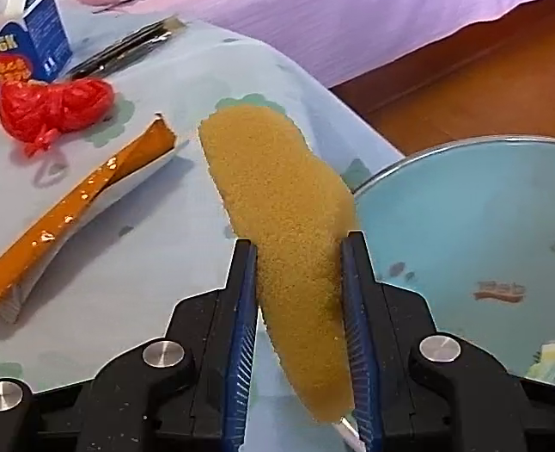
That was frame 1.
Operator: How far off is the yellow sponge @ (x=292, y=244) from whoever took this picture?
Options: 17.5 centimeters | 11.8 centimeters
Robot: 11.8 centimeters
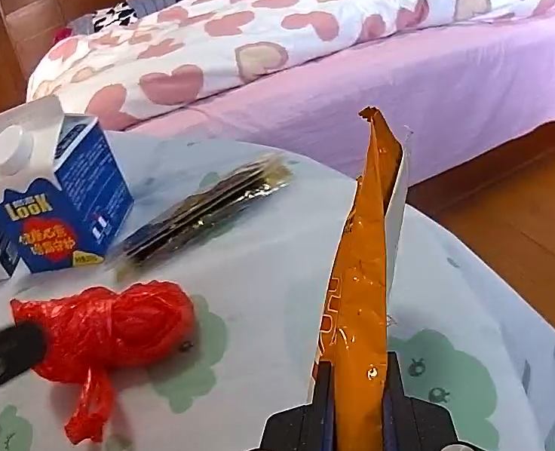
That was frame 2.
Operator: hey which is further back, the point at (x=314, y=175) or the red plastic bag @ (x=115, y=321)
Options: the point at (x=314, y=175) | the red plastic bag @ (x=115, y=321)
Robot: the point at (x=314, y=175)
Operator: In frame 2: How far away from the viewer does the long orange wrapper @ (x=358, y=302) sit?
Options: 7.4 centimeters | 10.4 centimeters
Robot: 10.4 centimeters
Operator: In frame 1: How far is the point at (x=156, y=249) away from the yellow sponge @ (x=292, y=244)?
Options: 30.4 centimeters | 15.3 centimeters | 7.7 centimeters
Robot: 15.3 centimeters
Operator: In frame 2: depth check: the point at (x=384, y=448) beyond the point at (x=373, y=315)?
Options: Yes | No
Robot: No
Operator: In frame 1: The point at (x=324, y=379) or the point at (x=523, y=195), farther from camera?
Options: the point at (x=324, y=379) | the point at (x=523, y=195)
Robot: the point at (x=523, y=195)
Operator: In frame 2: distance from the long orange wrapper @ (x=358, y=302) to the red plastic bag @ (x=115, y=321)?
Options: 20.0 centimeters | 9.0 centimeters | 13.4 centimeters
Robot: 13.4 centimeters
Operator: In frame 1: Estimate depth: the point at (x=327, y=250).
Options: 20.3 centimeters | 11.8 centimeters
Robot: 11.8 centimeters
